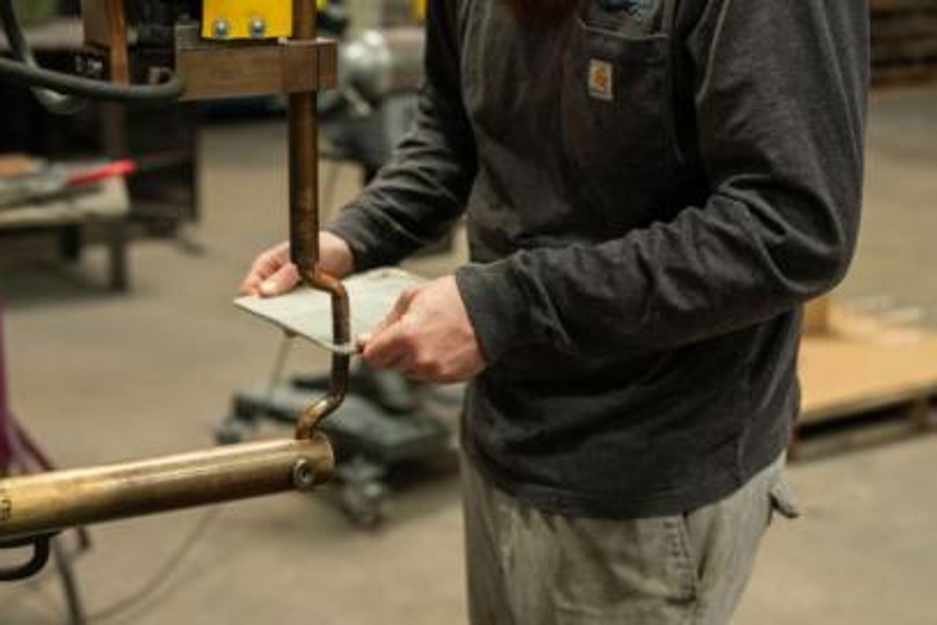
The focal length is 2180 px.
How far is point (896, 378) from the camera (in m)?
5.27
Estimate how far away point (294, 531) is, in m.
4.71
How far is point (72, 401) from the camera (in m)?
5.57
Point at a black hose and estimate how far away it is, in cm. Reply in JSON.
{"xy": [45, 75], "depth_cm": 200.0}
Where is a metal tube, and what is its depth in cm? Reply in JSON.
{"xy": [109, 494], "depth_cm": 212.5}
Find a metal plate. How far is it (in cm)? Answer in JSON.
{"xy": [318, 306], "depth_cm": 242.1}
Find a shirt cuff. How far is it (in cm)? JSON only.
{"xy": [493, 306], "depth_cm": 231.7}
